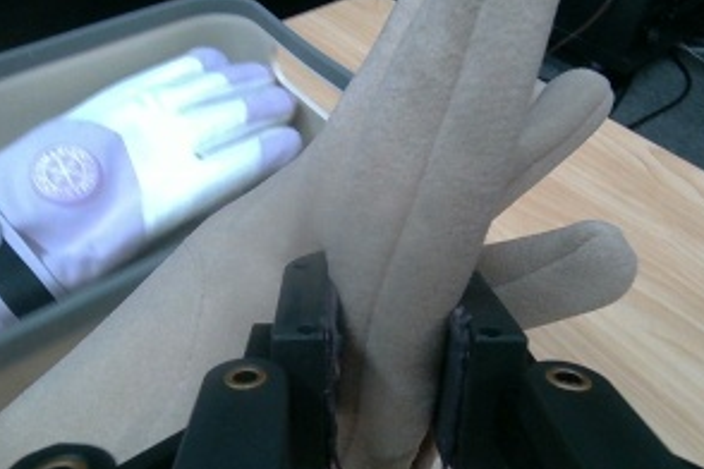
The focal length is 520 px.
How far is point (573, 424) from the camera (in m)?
0.061
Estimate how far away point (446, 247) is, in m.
0.083
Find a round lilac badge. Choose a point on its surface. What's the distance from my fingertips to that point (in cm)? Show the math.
Where the fingertips would meet: at (365, 305), depth ≈ 11.2 cm
Round lilac badge: at (65, 168), depth ≈ 24.1 cm
Forward = object depth − fingertip depth = 24.1 − 11.2 = 12.9 cm
Right of the fingertips ≈ -12.9 cm
Down from the fingertips ≈ -5.6 cm
Straight-line distance = √(forward² + right² + down²) = √(12.9² + (-12.9)² + (-5.6)²) = 19.1 cm
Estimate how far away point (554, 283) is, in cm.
10.0
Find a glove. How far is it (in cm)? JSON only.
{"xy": [439, 139], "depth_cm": 8.0}
